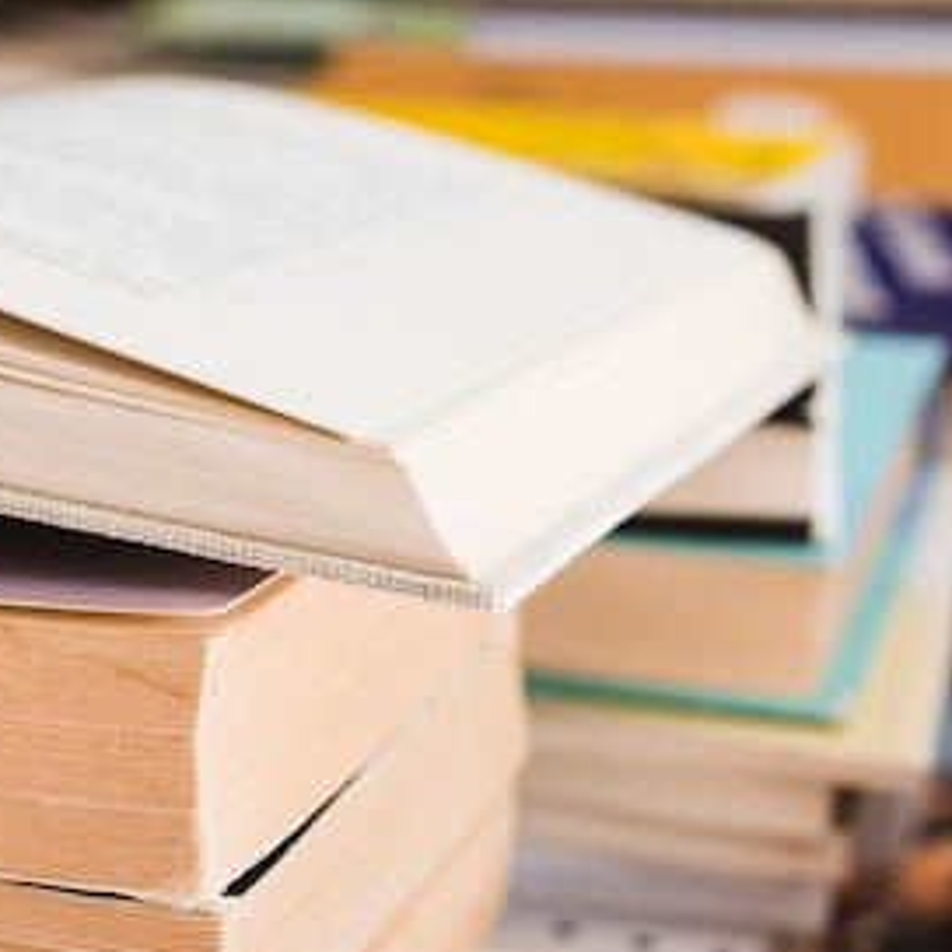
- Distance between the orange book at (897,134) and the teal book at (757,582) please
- About 29.3 cm.
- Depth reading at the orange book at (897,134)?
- About 85.4 cm.
